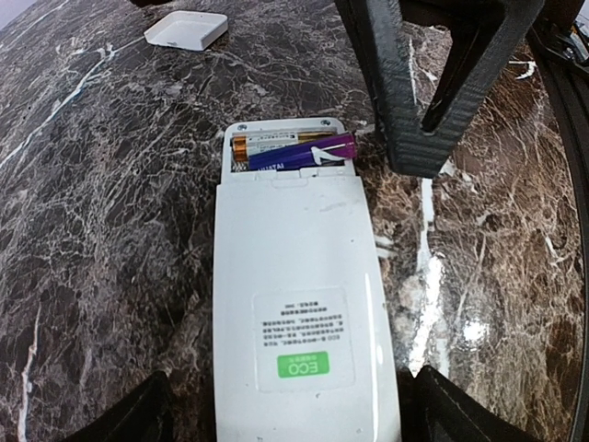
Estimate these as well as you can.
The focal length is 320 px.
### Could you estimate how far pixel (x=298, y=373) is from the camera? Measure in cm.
About 8.4 centimeters.

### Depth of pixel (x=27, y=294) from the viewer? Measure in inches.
Roughly 4.4 inches.

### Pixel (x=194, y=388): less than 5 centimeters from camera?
No

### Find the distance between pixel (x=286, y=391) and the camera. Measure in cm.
Around 8.1 centimeters.

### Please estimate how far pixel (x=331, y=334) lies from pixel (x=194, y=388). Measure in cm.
It comes to 5.2 centimeters.

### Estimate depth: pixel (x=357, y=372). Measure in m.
Approximately 0.083 meters.

